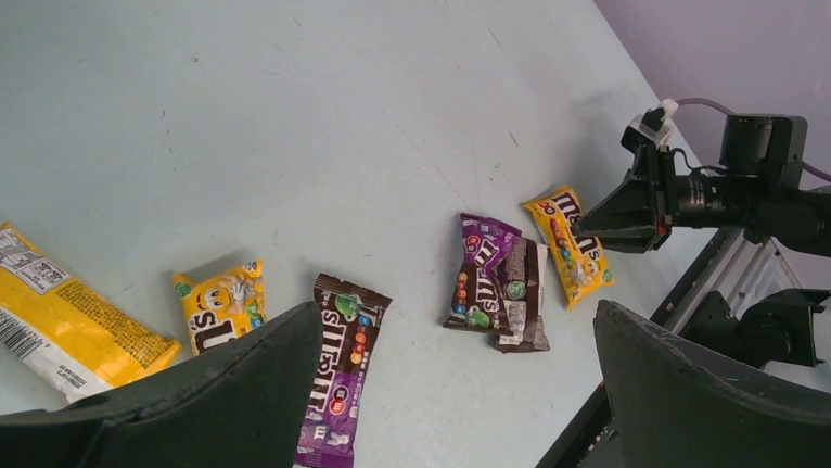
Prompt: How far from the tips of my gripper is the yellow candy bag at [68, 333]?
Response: around 0.256 m

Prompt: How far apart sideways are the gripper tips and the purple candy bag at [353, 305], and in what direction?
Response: left 0.084 m

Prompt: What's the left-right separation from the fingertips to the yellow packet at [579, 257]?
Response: right 0.126 m

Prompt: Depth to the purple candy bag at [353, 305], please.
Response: around 0.366 m

